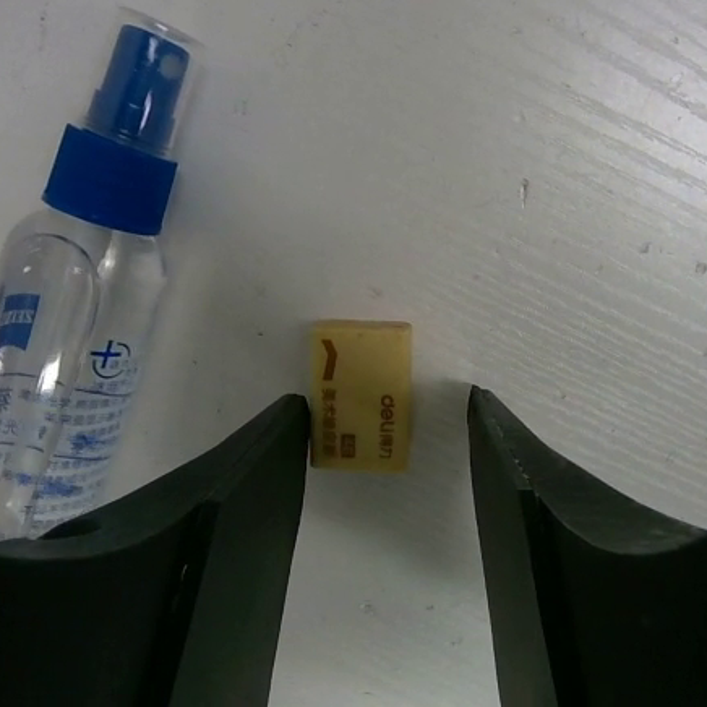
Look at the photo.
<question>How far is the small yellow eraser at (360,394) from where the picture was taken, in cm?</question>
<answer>Close to 13.9 cm.</answer>
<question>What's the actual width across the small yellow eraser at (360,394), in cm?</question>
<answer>2.3 cm</answer>
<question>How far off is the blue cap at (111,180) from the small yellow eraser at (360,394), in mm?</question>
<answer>The distance is about 68 mm.</answer>
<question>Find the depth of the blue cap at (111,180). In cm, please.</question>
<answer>Roughly 13.1 cm.</answer>
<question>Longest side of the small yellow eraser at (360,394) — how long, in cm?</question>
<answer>I'd guess 3.3 cm.</answer>
